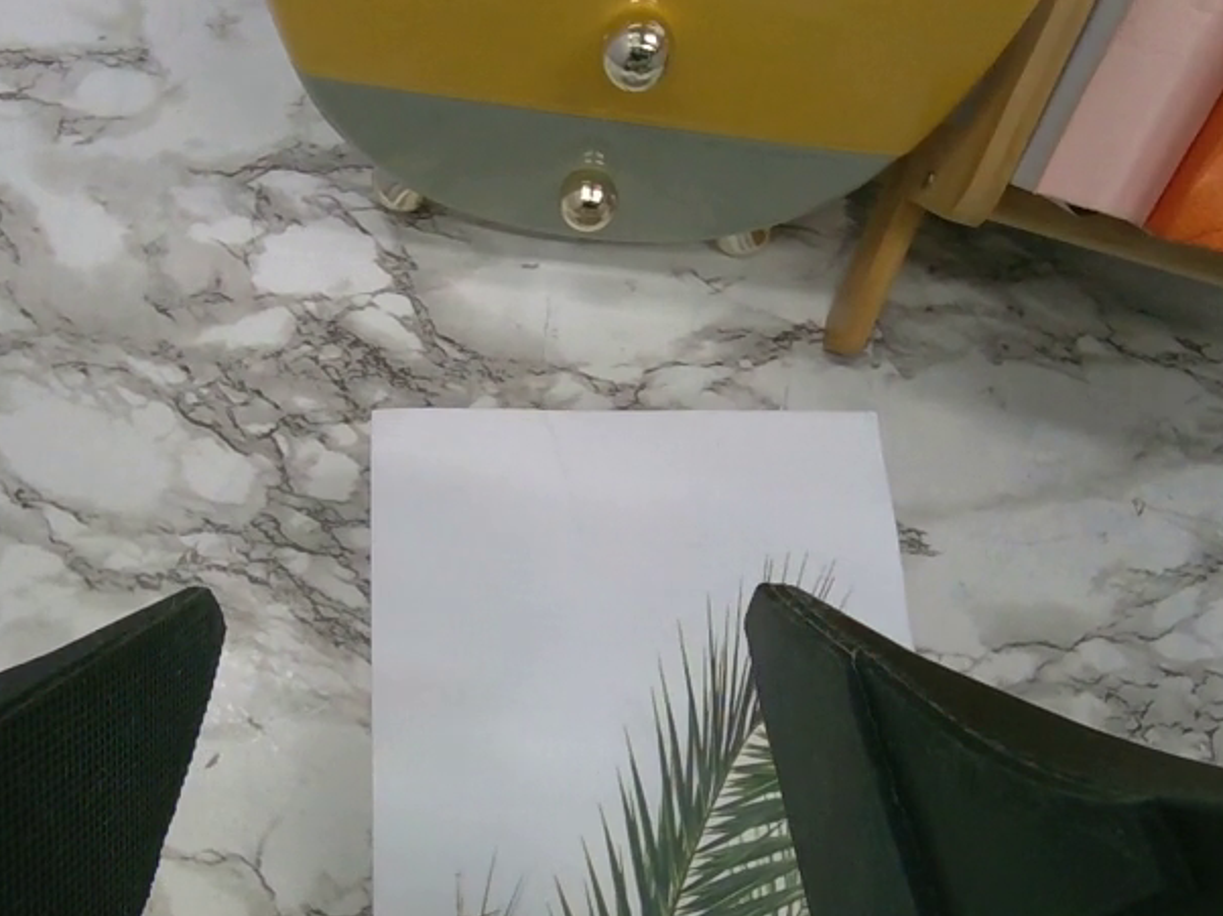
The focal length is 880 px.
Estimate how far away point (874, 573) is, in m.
0.289
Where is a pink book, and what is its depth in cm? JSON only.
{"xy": [1118, 126], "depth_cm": 25.3}
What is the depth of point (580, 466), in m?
0.286
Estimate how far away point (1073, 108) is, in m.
0.258
